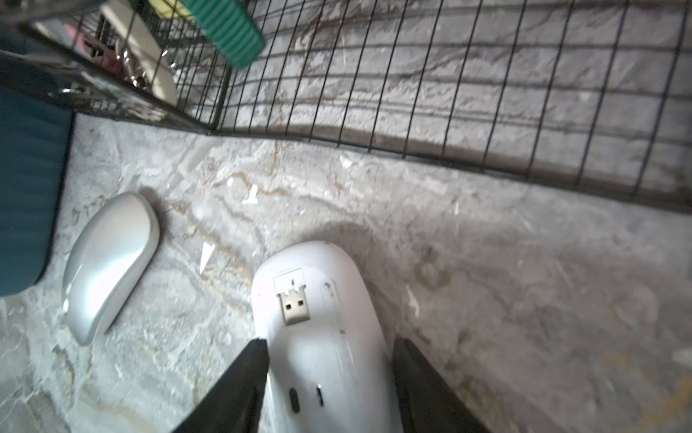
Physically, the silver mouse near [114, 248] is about 100 millimetres in length.
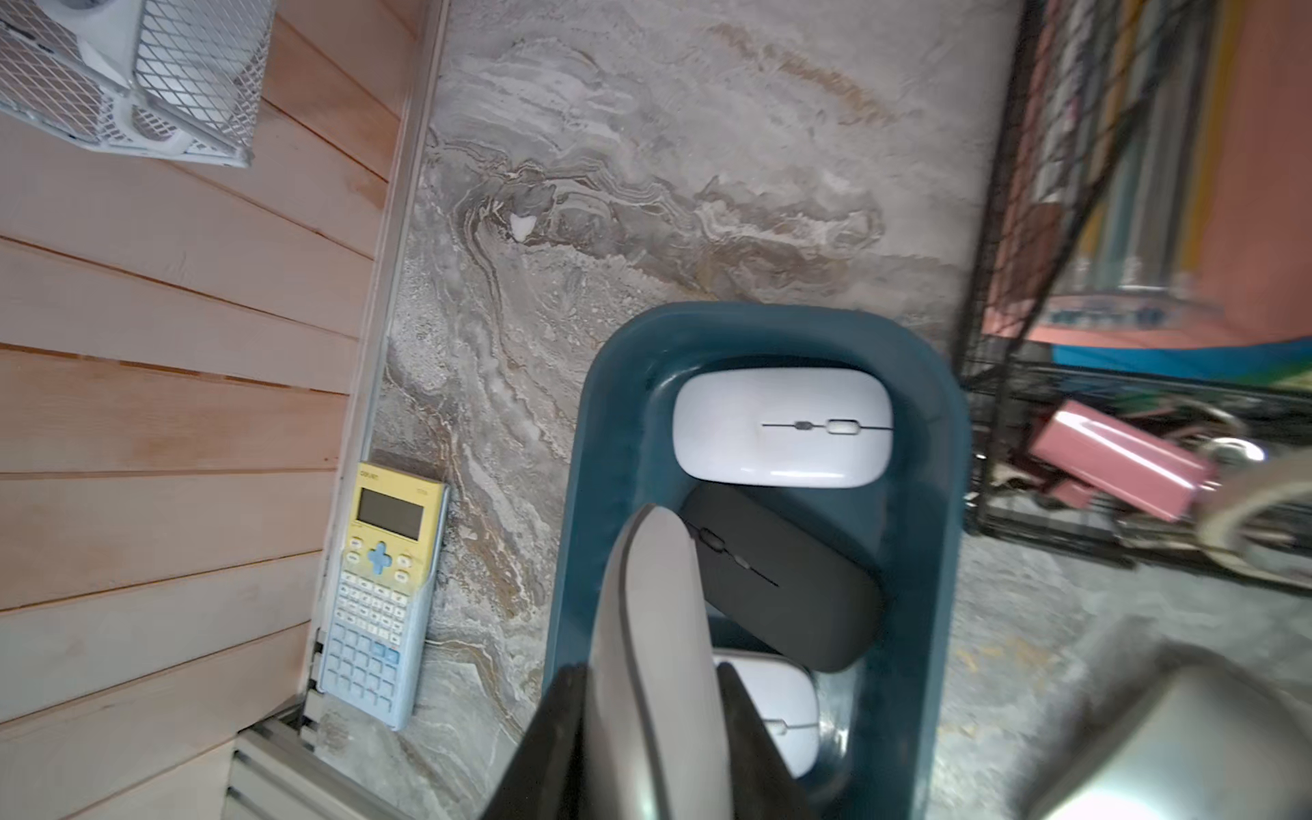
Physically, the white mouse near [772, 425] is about 108 millimetres in length.
